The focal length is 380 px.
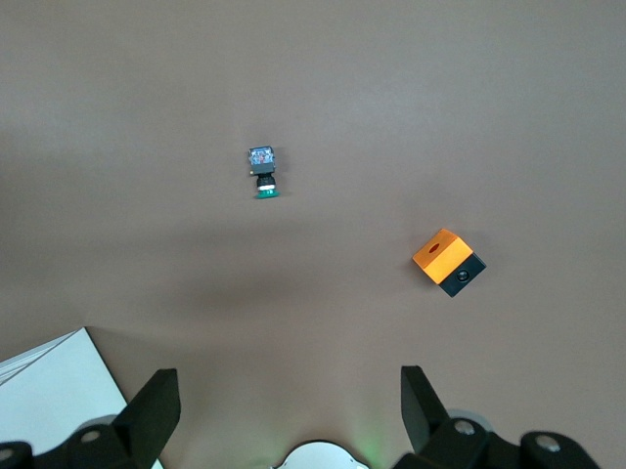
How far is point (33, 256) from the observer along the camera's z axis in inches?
25.44

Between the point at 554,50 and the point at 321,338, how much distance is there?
58.8 centimetres

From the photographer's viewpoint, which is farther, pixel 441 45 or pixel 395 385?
pixel 395 385

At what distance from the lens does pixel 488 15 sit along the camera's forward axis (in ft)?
1.823

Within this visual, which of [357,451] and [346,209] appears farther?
[357,451]

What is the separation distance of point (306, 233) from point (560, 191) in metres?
0.418

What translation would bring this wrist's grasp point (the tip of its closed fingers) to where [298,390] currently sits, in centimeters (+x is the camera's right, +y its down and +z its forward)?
(-1.9, 22.3, 52.8)

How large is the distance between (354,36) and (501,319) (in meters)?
0.526

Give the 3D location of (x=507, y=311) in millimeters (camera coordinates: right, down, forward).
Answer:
(333, 131, 652)

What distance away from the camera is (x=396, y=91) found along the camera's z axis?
1.907ft

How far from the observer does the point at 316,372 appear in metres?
0.683

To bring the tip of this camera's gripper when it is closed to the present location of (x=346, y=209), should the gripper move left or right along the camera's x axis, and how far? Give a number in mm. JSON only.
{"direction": "right", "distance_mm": 62}

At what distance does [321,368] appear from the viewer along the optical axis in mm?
682

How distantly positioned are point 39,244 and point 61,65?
0.971ft

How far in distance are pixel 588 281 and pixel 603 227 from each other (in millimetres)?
96

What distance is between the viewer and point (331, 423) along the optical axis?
705 millimetres

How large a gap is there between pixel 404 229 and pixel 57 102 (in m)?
0.592

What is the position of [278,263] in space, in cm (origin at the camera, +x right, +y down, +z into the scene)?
(-6.3, 4.6, 64.2)

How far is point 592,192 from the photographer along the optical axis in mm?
607

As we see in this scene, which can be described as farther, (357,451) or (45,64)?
(357,451)

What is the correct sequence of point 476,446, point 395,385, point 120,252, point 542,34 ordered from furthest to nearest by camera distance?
1. point 395,385
2. point 120,252
3. point 542,34
4. point 476,446

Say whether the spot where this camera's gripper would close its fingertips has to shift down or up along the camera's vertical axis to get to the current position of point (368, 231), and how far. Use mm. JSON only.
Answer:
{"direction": "up", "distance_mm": 68}

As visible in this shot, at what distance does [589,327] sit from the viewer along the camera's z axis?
0.656m

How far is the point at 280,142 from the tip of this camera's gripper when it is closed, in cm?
48.7

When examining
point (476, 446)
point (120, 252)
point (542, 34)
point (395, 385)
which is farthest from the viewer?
point (395, 385)

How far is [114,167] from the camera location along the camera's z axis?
2.013 ft

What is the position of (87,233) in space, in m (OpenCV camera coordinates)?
(-0.386, -0.005, 0.637)
